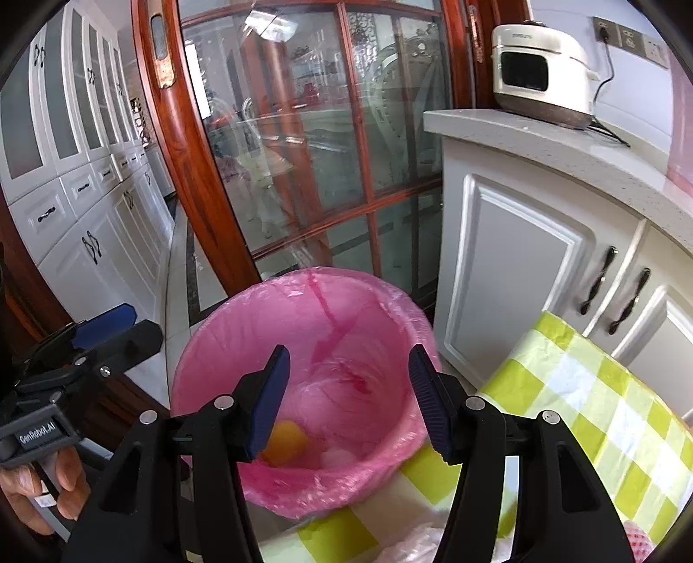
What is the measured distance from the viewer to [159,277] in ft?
4.858

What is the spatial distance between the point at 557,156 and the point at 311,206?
0.474 meters

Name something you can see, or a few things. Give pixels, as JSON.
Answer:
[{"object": "green-and-white checked cloth", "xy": [585, 412]}]

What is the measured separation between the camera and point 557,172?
0.834 feet

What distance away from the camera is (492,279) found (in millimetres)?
479

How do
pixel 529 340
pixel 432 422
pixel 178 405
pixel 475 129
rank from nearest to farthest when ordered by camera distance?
pixel 432 422 < pixel 178 405 < pixel 529 340 < pixel 475 129

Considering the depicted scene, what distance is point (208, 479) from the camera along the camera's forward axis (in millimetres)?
45

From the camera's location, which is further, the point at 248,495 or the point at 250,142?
the point at 250,142

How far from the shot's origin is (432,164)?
2.200 ft

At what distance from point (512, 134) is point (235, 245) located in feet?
1.661

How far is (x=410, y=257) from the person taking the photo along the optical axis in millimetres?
824

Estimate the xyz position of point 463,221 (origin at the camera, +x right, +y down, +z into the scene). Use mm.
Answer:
(226, -127, 480)

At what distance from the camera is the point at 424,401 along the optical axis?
94mm

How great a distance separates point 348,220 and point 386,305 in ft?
1.310

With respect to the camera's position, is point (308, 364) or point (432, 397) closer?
point (432, 397)

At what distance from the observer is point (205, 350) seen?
0.851 feet

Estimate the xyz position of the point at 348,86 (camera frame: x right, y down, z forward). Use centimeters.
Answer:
(-0.1, -40.1, 42.8)

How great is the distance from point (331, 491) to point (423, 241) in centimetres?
79.1
